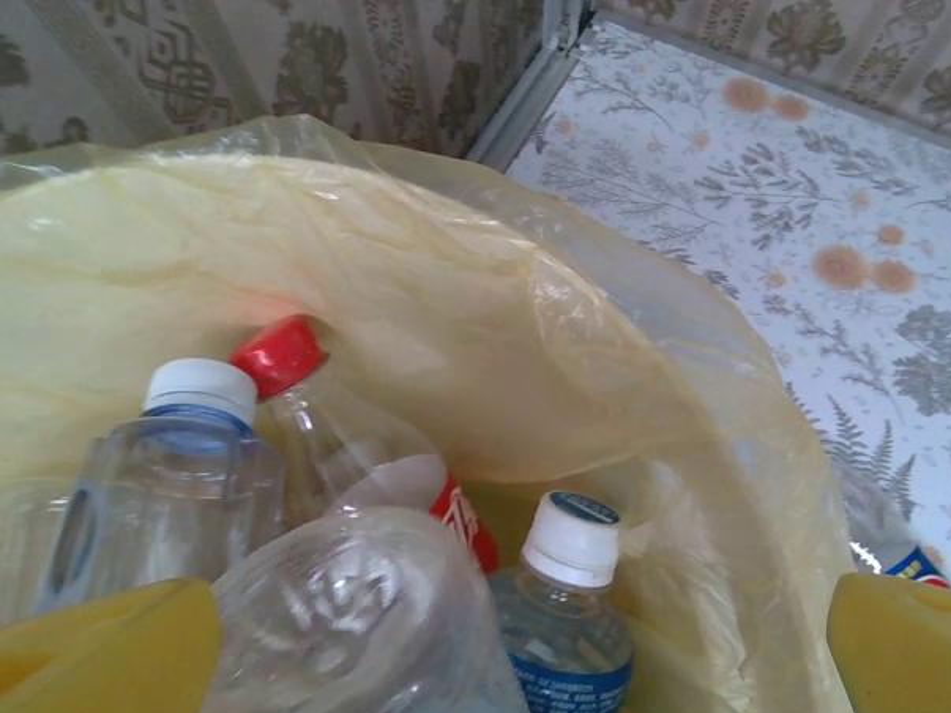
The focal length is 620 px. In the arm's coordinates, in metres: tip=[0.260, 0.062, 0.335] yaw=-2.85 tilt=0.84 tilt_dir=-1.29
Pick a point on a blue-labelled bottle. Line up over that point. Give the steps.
Blue-labelled bottle: pixel (565, 638)
Going straight down, the gripper lands at: (518, 618)
Gap right in the image: about 0.015 m
Gap up in the image: about -0.007 m
Image right, in the arm's axes = (cos(yaw), sin(yaw)) = (cos(-2.85), sin(-2.85)) = (-0.958, -0.287)
Image up, in the arm's axes = (-sin(yaw), cos(yaw)) = (0.287, -0.958)
Move = gap right * image right + gap up * image up = 0.015 * (-0.958, -0.287) + (-0.007) * (0.287, -0.958) = (-0.016, 0.002) m
New position = tip + move = (0.260, 0.062) + (-0.016, 0.002) = (0.244, 0.064) m
Length of the move = sqrt((-0.016)^2 + 0.002^2) = 0.016 m
Lined up before the move (within 0.02 m)? 0.016 < 0.02, so yes
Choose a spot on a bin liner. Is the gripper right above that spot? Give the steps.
Bin liner: pixel (559, 355)
Going straight down, the gripper lands at: (518, 618)
Gap right in the image: about 0.011 m
Gap up in the image: about 0.062 m
Image right, in the arm's axes = (cos(yaw), sin(yaw)) = (cos(-2.85), sin(-2.85)) = (-0.958, -0.287)
Image up, in the arm's axes = (-sin(yaw), cos(yaw)) = (0.287, -0.958)
Move = gap right * image right + gap up * image up = 0.011 * (-0.958, -0.287) + 0.062 * (0.287, -0.958) = (0.007, -0.063) m
New position = tip + move = (0.260, 0.062) + (0.007, -0.063) = (0.267, -0.001) m
Length of the move = sqrt(0.007^2 + (-0.063)^2) = 0.063 m
Lined up (within 0.02 m)? 0.063 >= 0.02, so no
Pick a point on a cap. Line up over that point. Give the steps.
Cap: pixel (573, 543)
Going straight down, the gripper lands at: (518, 618)
Gap right in the image: about 0.018 m
Gap up in the image: about 0.021 m
Image right, in the arm's axes = (cos(yaw), sin(yaw)) = (cos(-2.85), sin(-2.85)) = (-0.958, -0.287)
Image up, in the arm's axes = (-sin(yaw), cos(yaw)) = (0.287, -0.958)
Move = gap right * image right + gap up * image up = 0.018 * (-0.958, -0.287) + 0.021 * (0.287, -0.958) = (-0.011, -0.025) m
New position = tip + move = (0.260, 0.062) + (-0.011, -0.025) = (0.249, 0.037) m
Length of the move = sqrt((-0.011)^2 + (-0.025)^2) = 0.027 m
Lined up before the move (within 0.02 m)? 0.027 >= 0.02, so no
